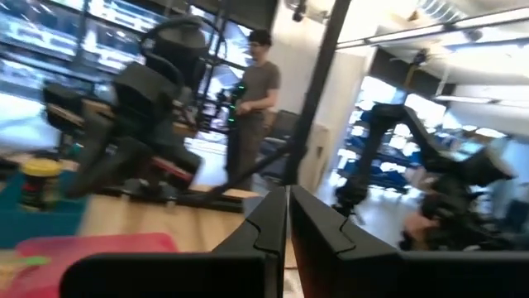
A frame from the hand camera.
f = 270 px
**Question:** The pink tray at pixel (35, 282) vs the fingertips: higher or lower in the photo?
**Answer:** lower

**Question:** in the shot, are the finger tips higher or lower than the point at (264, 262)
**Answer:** higher

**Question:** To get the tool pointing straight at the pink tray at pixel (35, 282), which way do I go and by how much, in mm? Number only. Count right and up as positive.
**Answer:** -256, -172

